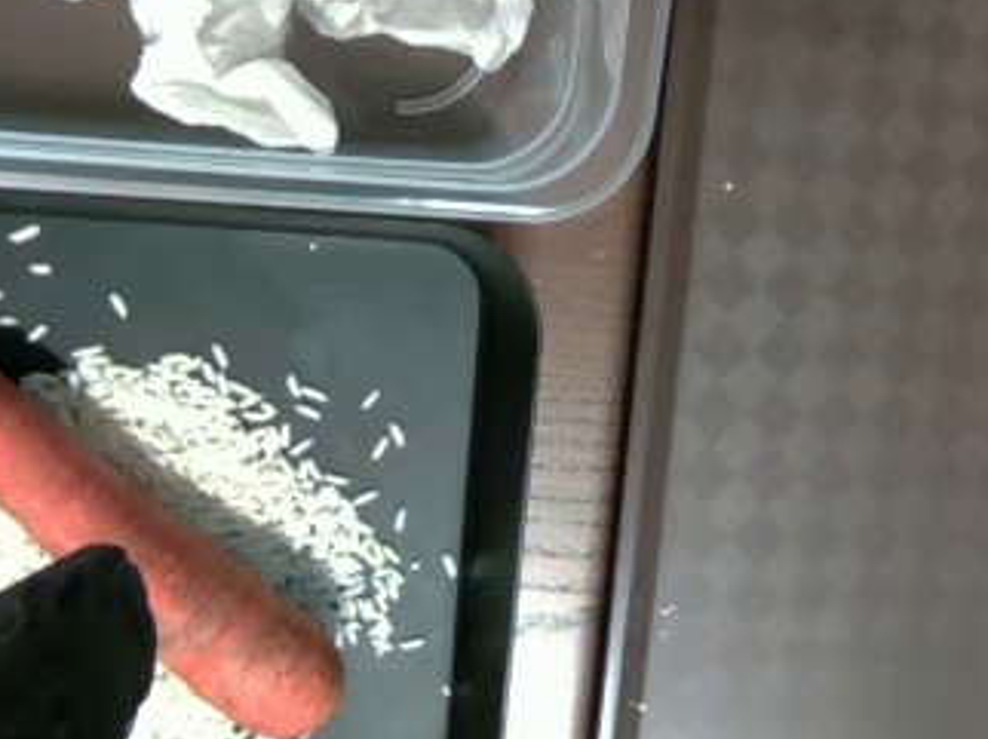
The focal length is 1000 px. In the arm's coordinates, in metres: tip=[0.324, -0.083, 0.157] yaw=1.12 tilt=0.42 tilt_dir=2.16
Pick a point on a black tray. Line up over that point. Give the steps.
Black tray: at (369, 305)
Going straight down, the gripper lands at: (464, 314)
Error right in the picture ≈ -0.024 m
Error up in the picture ≈ 0.003 m
Picture right, in the arm's axes = (cos(yaw), sin(yaw)) = (cos(1.12), sin(1.12)) = (0.436, 0.900)
Picture up, in the arm's axes = (-sin(yaw), cos(yaw)) = (-0.900, 0.436)
Move = error right × picture right + error up × picture up = -0.024 × (0.436, 0.900) + 0.003 × (-0.900, 0.436) = (-0.013, -0.020) m
Target = tip + move = (0.324, -0.083) + (-0.013, -0.020) = (0.311, -0.103) m
Distance to move = √((-0.013)² + (-0.020)²) = 0.024 m
Lined up before the move (within 0.02 m)? 0.024 ≥ 0.02, so no
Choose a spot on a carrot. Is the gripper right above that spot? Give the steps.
Carrot: at (247, 645)
Going straight down, the gripper lands at: (464, 314)
Error right in the picture ≈ -0.051 m
Error up in the picture ≈ -0.070 m
Picture right, in the arm's axes = (cos(yaw), sin(yaw)) = (cos(1.12), sin(1.12)) = (0.436, 0.900)
Picture up, in the arm's axes = (-sin(yaw), cos(yaw)) = (-0.900, 0.436)
Move = error right × picture right + error up × picture up = -0.051 × (0.436, 0.900) + (-0.070) × (-0.900, 0.436) = (0.041, -0.076) m
Target = tip + move = (0.324, -0.083) + (0.041, -0.076) = (0.365, -0.159) m
Distance to move = √(0.041² + (-0.076)²) = 0.086 m
Lined up (within 0.02 m)? 0.086 ≥ 0.02, so no
